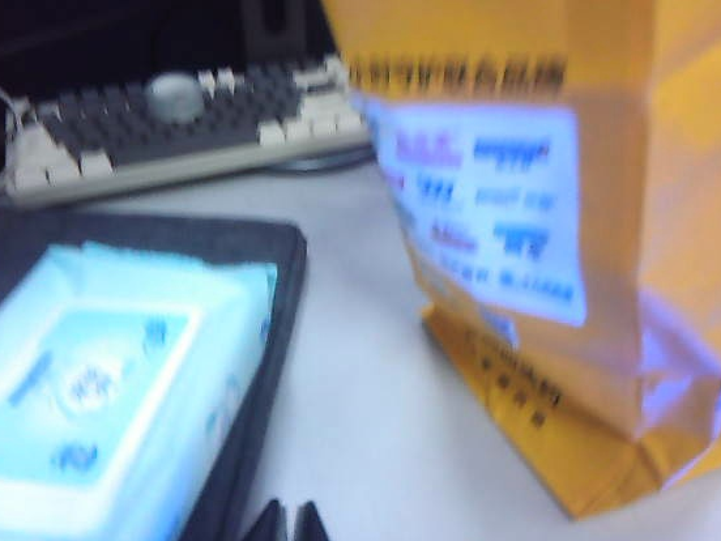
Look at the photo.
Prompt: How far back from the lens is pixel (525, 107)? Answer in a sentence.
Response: The camera is 6.3 in from pixel (525, 107).

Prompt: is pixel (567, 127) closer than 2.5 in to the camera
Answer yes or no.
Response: No.

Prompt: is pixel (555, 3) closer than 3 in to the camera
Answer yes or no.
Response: No.

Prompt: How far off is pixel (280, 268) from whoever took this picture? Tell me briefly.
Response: 14.7 in or so.

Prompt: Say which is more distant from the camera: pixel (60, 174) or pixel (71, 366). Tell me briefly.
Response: Pixel (60, 174).

